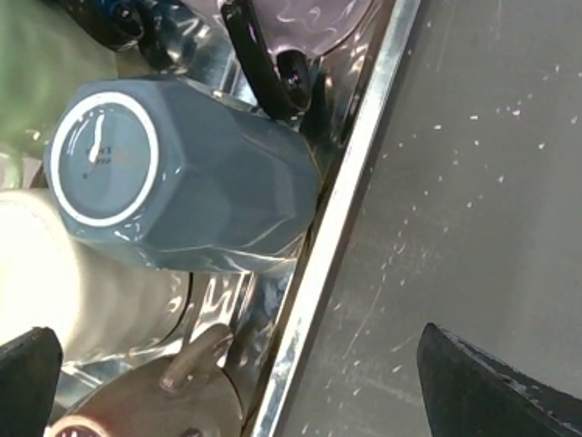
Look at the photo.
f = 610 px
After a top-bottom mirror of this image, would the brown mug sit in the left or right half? left
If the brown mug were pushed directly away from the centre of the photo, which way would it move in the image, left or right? left
